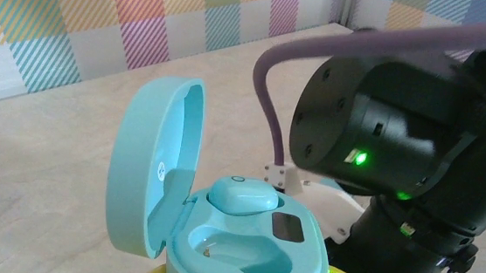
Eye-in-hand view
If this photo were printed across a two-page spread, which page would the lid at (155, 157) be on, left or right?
left
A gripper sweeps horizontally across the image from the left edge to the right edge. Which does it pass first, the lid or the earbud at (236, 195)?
the lid
